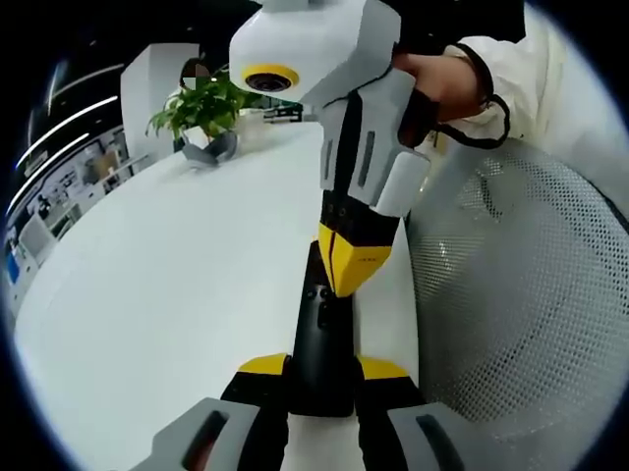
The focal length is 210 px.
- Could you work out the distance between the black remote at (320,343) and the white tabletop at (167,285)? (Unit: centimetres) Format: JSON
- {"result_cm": 17.0}
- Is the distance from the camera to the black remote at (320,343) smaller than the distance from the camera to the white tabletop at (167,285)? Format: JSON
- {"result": true}
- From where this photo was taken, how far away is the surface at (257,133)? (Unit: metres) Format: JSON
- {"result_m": 0.557}
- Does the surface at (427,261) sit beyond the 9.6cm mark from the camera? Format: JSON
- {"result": true}
